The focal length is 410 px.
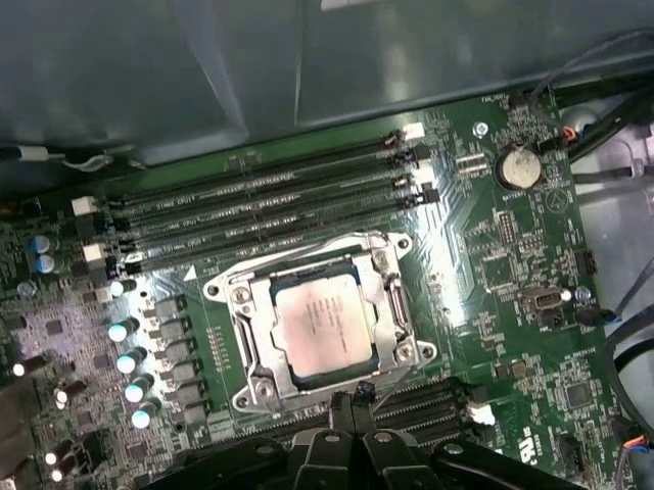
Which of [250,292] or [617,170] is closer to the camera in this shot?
[250,292]

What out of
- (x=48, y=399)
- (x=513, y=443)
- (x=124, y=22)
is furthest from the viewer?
(x=513, y=443)

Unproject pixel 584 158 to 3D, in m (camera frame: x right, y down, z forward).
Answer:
(0.147, -0.052, 0.228)

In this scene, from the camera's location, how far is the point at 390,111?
197 mm

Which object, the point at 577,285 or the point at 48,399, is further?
the point at 577,285

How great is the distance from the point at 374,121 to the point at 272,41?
99 mm

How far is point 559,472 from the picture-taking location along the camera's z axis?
213 mm

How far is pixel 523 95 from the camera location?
0.21 metres

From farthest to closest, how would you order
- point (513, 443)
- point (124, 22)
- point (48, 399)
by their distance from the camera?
point (513, 443) > point (48, 399) > point (124, 22)

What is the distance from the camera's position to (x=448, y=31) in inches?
4.85

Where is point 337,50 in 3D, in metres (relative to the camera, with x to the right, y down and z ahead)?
(0.004, -0.060, 0.120)

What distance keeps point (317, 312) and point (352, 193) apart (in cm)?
6.0

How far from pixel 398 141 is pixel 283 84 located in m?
0.07

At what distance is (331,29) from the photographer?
0.347 ft

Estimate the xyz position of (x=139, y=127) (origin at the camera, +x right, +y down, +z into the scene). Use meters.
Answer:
(-0.069, -0.046, 0.149)

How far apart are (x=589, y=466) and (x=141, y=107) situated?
0.893 feet

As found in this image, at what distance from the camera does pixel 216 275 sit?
0.638 ft

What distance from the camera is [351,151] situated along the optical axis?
19.6 centimetres

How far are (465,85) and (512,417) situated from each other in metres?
0.17

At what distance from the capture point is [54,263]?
182mm

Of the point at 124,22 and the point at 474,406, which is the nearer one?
the point at 124,22

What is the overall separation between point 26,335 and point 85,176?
0.263ft

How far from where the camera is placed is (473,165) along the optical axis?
0.674 ft
